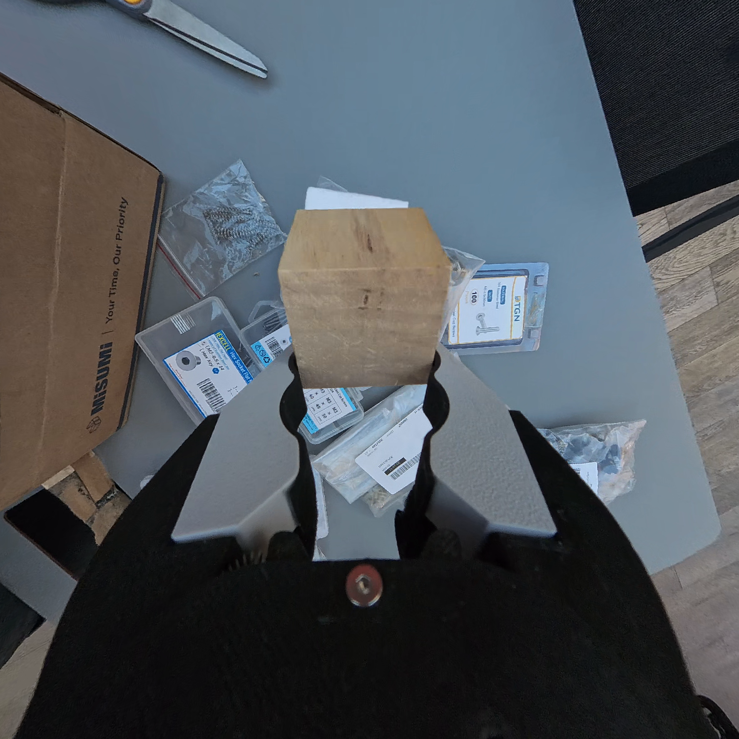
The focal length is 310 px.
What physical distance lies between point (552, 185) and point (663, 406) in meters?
0.280

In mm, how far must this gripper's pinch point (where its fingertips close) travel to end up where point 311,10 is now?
273

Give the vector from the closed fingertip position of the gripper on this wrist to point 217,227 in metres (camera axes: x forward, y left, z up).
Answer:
(0.112, 0.128, 0.108)

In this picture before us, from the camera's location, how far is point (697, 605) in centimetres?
158.7

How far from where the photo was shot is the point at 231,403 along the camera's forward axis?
3.77 inches

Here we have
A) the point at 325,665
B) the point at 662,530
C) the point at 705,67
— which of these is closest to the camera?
the point at 325,665

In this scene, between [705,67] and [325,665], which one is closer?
[325,665]

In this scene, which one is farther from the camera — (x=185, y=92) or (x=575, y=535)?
(x=185, y=92)

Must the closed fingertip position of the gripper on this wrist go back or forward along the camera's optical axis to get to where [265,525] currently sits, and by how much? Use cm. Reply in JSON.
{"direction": "back", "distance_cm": 8.7}

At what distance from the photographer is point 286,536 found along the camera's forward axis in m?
0.060

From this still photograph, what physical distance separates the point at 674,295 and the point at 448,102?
4.512 ft

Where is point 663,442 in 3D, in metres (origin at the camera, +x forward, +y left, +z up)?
(0.368, -0.349, -0.087)

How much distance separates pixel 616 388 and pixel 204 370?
42.9 centimetres

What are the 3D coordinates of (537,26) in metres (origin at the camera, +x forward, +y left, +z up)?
(0.249, -0.135, 0.275)

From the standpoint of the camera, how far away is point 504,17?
0.246 m

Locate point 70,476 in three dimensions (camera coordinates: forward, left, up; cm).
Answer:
(27.5, 26.5, -9.5)

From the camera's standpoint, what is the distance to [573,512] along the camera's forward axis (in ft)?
0.213

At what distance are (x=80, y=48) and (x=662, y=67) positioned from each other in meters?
0.506

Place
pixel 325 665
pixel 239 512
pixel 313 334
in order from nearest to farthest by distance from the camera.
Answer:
pixel 325 665 → pixel 239 512 → pixel 313 334

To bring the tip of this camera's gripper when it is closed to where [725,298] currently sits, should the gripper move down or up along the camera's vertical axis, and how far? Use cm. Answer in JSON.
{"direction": "up", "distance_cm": 25.4}

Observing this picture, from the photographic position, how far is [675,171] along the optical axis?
1.108ft

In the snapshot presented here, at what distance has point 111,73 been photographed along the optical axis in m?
0.232

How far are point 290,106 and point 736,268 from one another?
5.491 feet

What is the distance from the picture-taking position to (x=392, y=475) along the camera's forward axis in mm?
319

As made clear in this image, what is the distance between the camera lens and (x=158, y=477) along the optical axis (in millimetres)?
72

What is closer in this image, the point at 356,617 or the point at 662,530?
the point at 356,617

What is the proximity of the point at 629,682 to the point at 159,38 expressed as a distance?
1.288 ft
